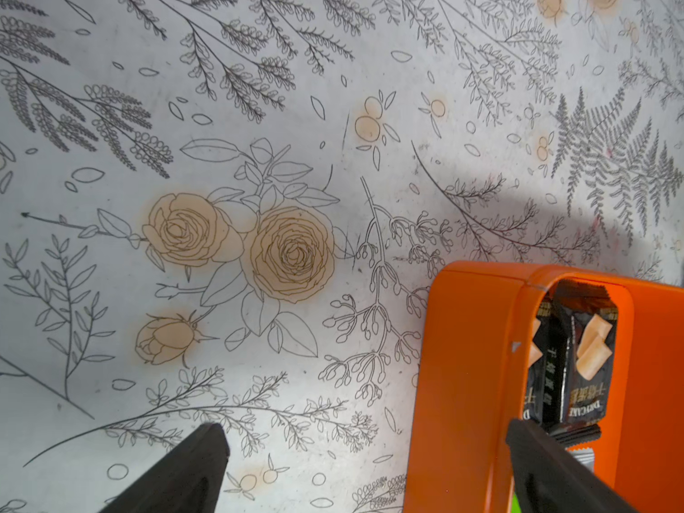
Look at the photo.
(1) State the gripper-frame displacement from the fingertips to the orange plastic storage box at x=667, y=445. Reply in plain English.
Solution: The fingertips need to go 20.9 cm right, 10.9 cm down and 6.7 cm forward.
